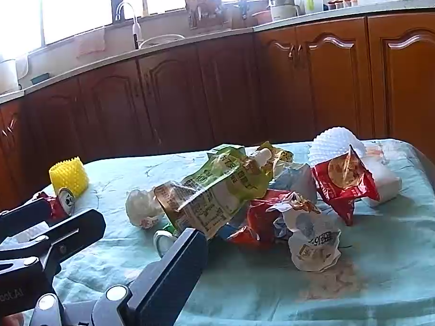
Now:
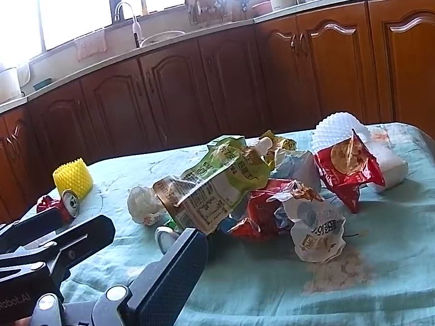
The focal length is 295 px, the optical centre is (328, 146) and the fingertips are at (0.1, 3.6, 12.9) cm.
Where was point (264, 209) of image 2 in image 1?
[262, 218]
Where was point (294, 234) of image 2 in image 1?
[291, 243]
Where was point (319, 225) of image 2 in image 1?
[315, 235]
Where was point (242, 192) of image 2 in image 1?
[241, 200]
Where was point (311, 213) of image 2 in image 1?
[308, 224]
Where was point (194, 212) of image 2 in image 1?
[194, 218]
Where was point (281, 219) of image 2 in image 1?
[279, 229]
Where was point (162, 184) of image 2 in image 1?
[163, 189]
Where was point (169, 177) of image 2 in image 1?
[169, 183]
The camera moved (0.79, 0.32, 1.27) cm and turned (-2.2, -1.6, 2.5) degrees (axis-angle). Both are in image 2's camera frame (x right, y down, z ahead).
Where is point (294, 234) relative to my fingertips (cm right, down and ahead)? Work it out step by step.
Same point in image 1: (291, 243)
Lens distortion: small
Without the rotation = (291, 243) rotated by (2.2, 1.6, -2.5) degrees = (304, 232)
Parallax in x = 304 − 294 = 10 px
Pixels from centre = 304 − 328 = -24 px
Depth = (focal length × move right − pixels from centre × move ahead) / parallax = (295 × 0.79 − (-24) × 1.27) / 10 = (233.05 − (-30.48)) / 10 = 263.53 / 10 = 26.4 cm
Right of the camera ≈ -3.2 cm
Down from the camera ≈ 8.1 cm
Offset = (right, down, depth) − fingertips = (-3.2, 8.1, 26.4) − (0.1, 3.6, 12.9) = (-3.3, 4.5, 13.5) cm
Is that point where the fingertips would close? no
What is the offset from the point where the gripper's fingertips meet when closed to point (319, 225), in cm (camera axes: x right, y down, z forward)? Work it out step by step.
Same point in image 1: (315, 235)
Lens distortion: small
Without the rotation = (315, 235) rotated by (2.2, 1.6, -2.5) degrees = (327, 223)
Parallax in x = 327 − 319 = 8 px, too small to triangulate
Depth by eye ≈ 25.8 cm
Right of the camera ≈ -0.8 cm
Down from the camera ≈ 7.1 cm
Offset = (right, down, depth) − fingertips = (-0.8, 7.1, 25.8) − (0.1, 3.6, 12.9) = (-0.9, 3.5, 12.9) cm
Is that point where the fingertips would close? no
